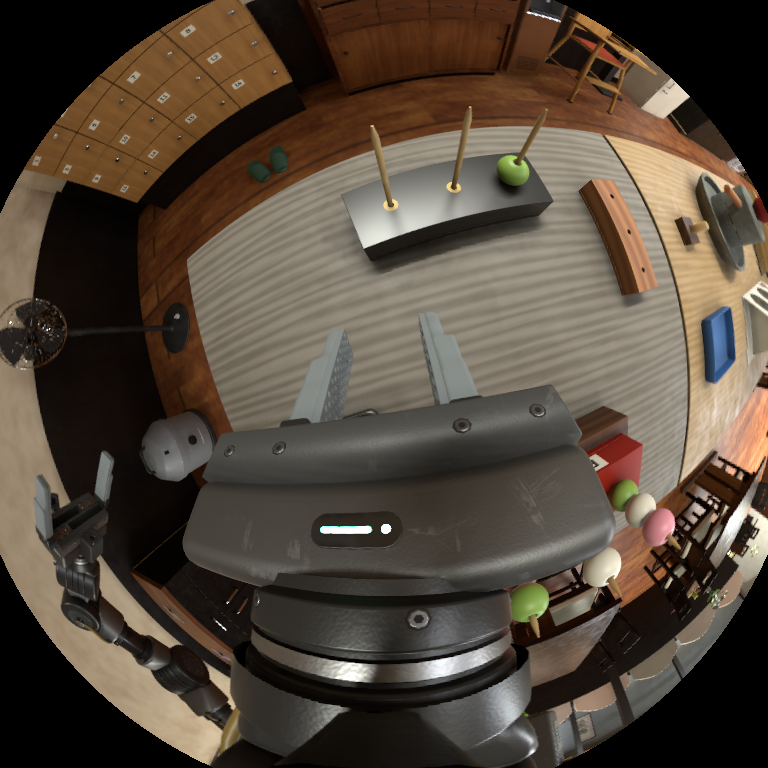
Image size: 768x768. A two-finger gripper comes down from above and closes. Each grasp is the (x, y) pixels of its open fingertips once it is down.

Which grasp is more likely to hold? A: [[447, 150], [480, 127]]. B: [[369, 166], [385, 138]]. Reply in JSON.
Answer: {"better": "A", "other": "off_balance"}

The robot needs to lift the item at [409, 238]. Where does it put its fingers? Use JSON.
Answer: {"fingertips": [[456, 127], [472, 148]]}

